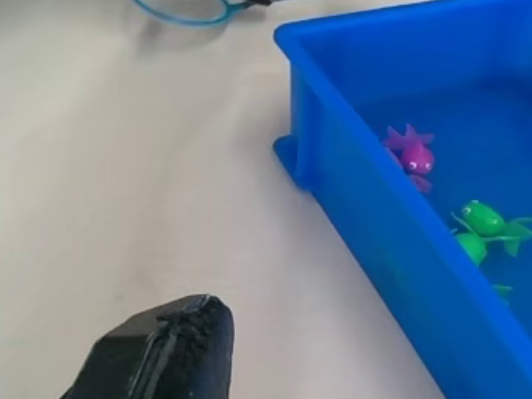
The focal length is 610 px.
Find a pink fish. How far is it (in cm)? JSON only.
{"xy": [410, 144], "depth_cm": 35.3}
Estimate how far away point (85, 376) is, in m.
0.067
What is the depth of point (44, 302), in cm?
30.2
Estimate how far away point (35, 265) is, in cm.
31.5
